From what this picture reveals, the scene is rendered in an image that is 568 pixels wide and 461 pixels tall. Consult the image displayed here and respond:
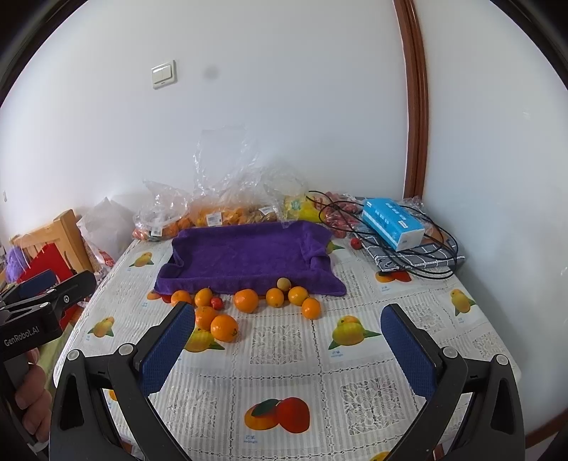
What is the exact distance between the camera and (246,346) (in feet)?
0.99

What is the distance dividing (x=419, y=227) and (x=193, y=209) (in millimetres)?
580

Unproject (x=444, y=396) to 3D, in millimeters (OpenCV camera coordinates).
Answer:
(48, 48, 41)

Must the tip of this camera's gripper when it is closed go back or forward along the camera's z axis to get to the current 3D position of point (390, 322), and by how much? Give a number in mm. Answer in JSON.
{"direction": "back", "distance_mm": 32}

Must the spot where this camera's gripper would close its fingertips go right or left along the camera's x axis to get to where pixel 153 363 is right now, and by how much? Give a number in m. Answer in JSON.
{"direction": "left", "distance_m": 0.054}

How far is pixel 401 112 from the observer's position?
0.56 metres

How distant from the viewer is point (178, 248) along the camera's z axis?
483mm

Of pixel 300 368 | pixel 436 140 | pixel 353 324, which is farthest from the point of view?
pixel 436 140

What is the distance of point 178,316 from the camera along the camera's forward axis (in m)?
0.09

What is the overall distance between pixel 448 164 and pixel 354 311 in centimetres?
50.0

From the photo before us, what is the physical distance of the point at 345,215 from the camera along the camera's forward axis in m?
0.56

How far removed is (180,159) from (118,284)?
17.19 inches

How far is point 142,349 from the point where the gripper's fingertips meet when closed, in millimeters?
88

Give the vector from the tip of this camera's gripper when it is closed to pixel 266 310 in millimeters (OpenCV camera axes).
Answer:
(-39, 85, 238)

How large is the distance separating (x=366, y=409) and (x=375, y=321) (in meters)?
0.15

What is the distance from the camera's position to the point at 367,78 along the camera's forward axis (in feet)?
1.64

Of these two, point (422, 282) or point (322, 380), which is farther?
point (422, 282)

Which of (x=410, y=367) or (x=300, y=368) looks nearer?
(x=410, y=367)

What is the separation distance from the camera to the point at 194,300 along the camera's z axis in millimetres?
366

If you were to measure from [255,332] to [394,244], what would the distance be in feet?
1.14

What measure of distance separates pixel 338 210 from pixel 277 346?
0.39 m

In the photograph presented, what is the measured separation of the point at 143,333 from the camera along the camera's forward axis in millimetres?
313

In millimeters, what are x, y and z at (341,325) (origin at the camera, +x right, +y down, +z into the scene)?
(86, 137, 327)

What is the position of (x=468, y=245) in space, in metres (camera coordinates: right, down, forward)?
(0.473, 0.013, 0.430)

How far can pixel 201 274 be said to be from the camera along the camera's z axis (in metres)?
0.45

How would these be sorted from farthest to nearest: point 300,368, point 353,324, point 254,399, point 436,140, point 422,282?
point 436,140 > point 422,282 > point 353,324 > point 300,368 > point 254,399

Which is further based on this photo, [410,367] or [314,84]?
[314,84]
